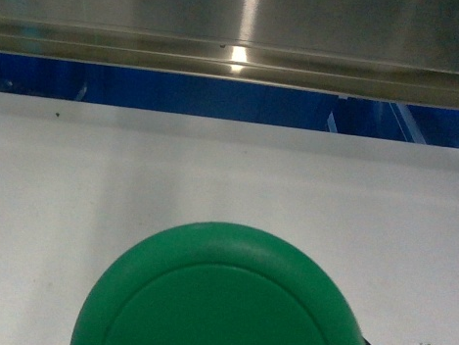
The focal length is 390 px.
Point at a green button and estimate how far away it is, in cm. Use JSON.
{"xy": [218, 330], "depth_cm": 6.2}
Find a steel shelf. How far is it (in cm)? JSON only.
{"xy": [169, 6], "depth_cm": 31.2}
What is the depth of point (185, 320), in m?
0.063
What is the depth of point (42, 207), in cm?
35.2
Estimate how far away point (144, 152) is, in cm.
40.4
